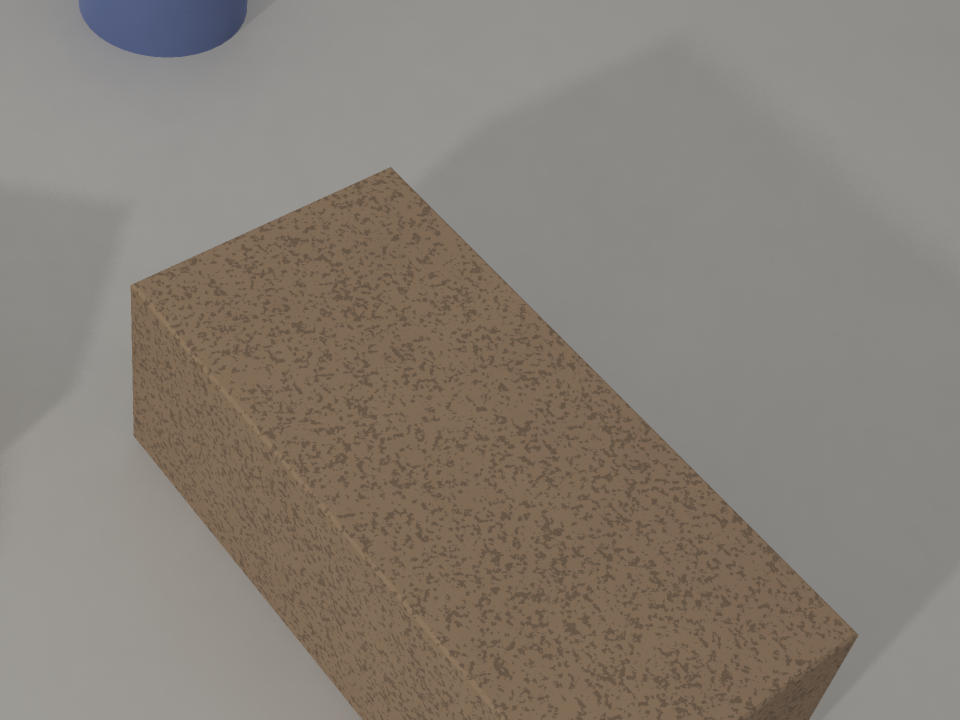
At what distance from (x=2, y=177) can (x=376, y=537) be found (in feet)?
0.729

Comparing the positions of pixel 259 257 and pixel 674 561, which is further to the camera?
pixel 259 257

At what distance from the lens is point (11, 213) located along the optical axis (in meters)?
0.556

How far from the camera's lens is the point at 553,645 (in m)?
0.403

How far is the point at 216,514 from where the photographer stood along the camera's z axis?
1.572ft

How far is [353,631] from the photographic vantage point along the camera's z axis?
0.437 m

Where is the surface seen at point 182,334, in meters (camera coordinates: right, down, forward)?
(-0.076, -0.007, 0.447)

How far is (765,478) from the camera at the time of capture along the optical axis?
52.9 cm

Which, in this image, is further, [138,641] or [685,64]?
[685,64]

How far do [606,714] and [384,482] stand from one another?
0.079 meters

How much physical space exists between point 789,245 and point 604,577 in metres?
0.214

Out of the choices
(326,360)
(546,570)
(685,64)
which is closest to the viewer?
(546,570)

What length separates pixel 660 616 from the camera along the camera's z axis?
41.3cm

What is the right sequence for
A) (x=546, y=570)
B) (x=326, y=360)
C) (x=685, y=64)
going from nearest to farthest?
(x=546, y=570), (x=326, y=360), (x=685, y=64)

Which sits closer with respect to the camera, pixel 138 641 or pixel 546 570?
pixel 546 570

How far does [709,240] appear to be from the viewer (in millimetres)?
592

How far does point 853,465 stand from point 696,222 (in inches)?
4.22

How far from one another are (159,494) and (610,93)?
0.778 ft

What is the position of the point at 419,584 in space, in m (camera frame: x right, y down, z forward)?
(-0.014, 0.053, 0.409)

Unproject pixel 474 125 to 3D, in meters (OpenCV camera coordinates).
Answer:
(-0.002, -0.082, 0.612)

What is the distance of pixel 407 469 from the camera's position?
0.430 meters

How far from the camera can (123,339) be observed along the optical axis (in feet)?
1.736
